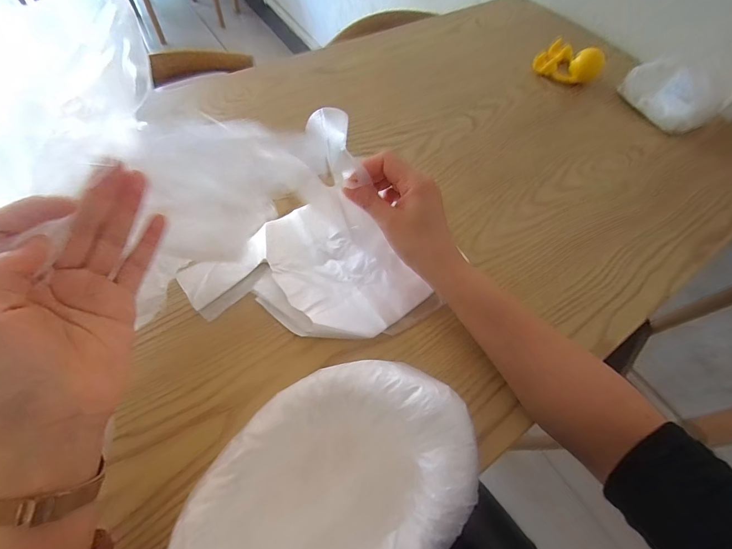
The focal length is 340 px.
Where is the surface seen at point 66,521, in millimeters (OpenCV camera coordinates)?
(-159, 131, 185)

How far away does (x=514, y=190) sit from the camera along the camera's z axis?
439mm

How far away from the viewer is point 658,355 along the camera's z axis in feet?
2.691

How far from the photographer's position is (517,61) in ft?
1.885

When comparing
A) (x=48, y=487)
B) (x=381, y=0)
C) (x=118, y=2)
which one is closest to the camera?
(x=48, y=487)

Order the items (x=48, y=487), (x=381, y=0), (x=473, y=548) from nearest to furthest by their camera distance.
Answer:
1. (x=48, y=487)
2. (x=473, y=548)
3. (x=381, y=0)

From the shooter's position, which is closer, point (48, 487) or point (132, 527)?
point (48, 487)

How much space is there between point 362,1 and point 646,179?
105.5 cm

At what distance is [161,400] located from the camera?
29.6cm

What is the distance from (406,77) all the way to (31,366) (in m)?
0.542

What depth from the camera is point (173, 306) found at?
32.7cm

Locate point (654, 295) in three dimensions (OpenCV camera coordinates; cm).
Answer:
(32.5, 2.4, 38.2)

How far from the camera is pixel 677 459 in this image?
10.40 inches

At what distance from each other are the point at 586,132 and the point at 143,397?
62.4cm

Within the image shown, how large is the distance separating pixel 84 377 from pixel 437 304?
0.925 ft

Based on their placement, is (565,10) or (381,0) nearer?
(565,10)

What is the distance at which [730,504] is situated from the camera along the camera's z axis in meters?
0.236

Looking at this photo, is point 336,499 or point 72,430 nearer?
point 72,430

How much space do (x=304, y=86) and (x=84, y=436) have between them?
470mm

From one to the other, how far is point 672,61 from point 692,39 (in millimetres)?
93

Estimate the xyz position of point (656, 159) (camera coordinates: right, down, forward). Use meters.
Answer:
(0.413, -0.162, 0.480)

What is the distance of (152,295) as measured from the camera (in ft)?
0.939

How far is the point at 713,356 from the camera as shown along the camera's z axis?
0.713 meters
